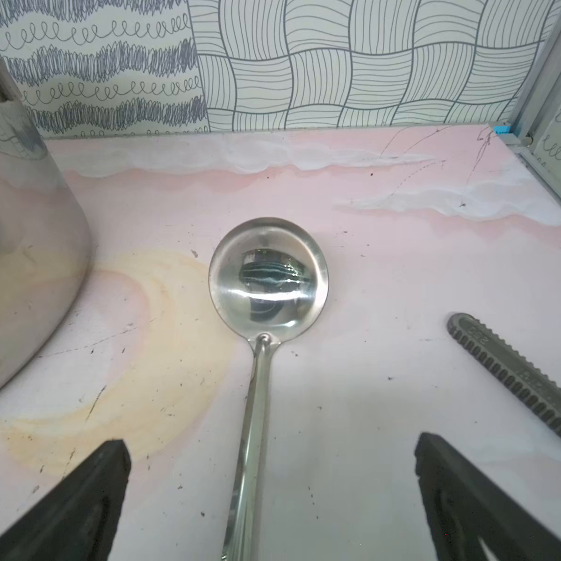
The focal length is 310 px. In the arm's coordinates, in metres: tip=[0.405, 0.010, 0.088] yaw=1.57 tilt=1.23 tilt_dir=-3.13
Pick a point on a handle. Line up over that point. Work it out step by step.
Handle: pixel (239, 528)
Spot straight below the gripper: (274, 505)
Error right in the image ≈ -0.016 m
Error up in the image ≈ -0.008 m
Image right, in the arm's axes = (cos(yaw), sin(yaw)) = (cos(1.57), sin(1.57)) = (0.001, 1.000)
Image up, in the arm's axes = (-sin(yaw), cos(yaw)) = (-1.000, 0.001)
Move = error right × image right + error up × image up = -0.016 × (0.001, 1.000) + (-0.008) × (-1.000, 0.001) = (0.008, -0.016) m
New position = tip + move = (0.405, 0.010) + (0.008, -0.016) = (0.413, -0.006) m
Distance to move = √(0.008² + (-0.016)²) = 0.018 m
Lined up to begin with (within 0.02 m)? 0.018 < 0.02, so yes
